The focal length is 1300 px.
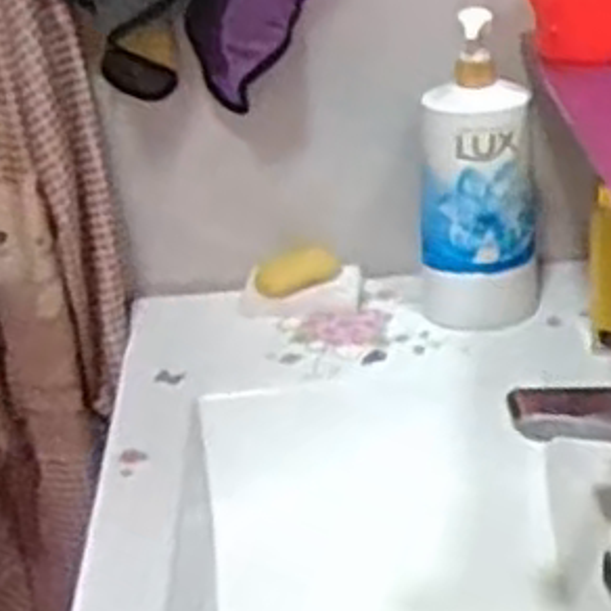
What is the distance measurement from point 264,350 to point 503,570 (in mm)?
270

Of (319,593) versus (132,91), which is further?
(132,91)

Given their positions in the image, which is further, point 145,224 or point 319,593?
point 145,224

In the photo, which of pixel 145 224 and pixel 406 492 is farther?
pixel 145 224

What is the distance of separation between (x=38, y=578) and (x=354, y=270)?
17.29 inches

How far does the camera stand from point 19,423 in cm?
119.2

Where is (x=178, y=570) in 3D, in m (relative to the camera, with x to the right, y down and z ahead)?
(-0.086, 0.180, 0.908)

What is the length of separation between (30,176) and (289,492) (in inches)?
13.17

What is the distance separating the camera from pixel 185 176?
1.173m

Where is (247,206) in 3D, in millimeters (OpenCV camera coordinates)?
(-53, -92, 1191)

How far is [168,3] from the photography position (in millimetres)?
1067

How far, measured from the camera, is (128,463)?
3.287ft

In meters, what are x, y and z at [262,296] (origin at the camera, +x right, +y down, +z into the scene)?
(-0.039, -0.009, 1.191)

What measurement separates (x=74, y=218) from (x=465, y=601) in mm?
451

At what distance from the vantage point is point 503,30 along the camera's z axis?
3.599ft

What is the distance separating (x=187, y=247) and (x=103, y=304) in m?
0.093

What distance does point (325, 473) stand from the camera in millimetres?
1053

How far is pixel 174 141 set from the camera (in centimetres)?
116.1

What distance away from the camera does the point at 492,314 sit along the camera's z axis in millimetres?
1122

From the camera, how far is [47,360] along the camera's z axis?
1.144 m

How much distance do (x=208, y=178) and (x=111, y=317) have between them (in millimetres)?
150
